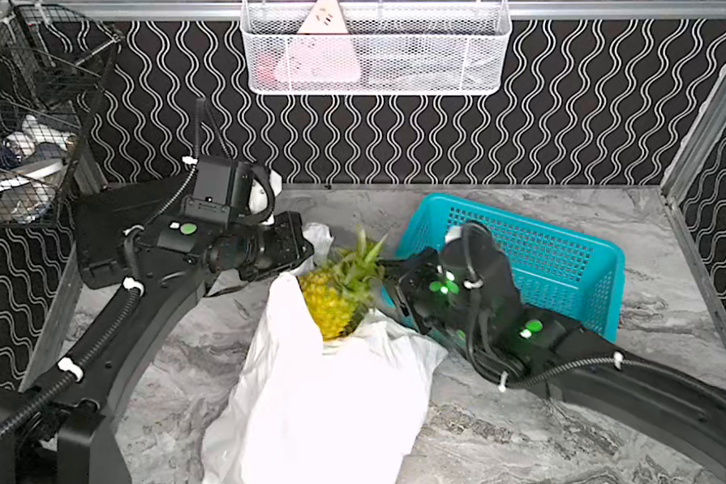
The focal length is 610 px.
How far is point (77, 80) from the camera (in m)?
0.917
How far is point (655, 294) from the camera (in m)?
1.074
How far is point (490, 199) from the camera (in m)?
1.216
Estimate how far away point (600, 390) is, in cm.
53.9
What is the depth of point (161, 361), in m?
0.985
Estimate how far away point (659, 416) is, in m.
0.502
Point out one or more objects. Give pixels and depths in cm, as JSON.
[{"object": "black wire mesh basket", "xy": [6, 145], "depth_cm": 85.8}, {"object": "pink triangular card", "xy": [321, 49], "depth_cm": 91.2}]
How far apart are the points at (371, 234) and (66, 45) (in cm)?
62.7
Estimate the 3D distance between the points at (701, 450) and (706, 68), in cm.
82.5
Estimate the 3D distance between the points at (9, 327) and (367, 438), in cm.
60.6
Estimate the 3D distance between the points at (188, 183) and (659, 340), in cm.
80.3
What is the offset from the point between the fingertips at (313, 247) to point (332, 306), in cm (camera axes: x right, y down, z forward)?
2.8, 7.8, -3.8
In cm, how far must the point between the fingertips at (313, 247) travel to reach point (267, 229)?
12.2
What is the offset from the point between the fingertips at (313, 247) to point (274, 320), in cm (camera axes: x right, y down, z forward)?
-4.4, 9.3, -8.1
